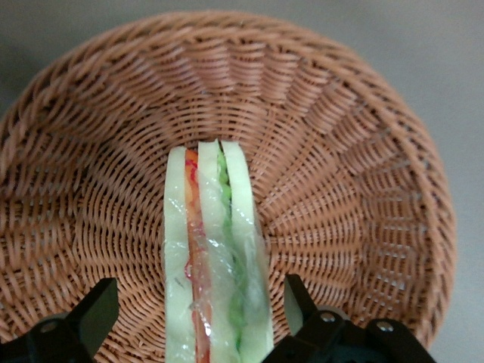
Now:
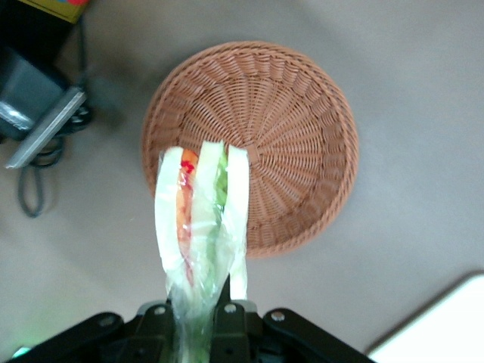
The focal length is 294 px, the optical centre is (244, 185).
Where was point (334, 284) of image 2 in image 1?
out of view
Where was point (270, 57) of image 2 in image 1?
[266, 51]
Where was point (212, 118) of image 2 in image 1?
[142, 180]
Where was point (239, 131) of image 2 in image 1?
hidden
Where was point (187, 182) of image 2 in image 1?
moved
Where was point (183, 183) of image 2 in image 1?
moved
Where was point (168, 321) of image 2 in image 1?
on the gripper
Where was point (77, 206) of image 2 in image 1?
out of view
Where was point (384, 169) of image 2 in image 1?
[468, 264]
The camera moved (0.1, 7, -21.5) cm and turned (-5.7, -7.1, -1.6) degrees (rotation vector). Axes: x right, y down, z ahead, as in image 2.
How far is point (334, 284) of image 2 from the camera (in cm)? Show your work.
Match in image 1: out of view, so can't triangulate
Depth ≈ 49.1 cm
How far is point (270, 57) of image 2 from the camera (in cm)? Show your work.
Match in image 1: (266, 51)
Lens distortion: small
With the camera's turn undone = (266, 51) rotated by (5.7, 7.1, 1.6) degrees = (310, 12)
Shift in y = 12 - 57 = -45 px
Pixels from centre = 12 - 185 = -173 px
Depth = (focal length * move down - pixels from centre * move ahead) / shift = (294 * 7 - (-173) * (-21.5)) / (-45) = (2058 - 3719.5) / (-45) = -1661.5 / (-45) = 36.9 cm
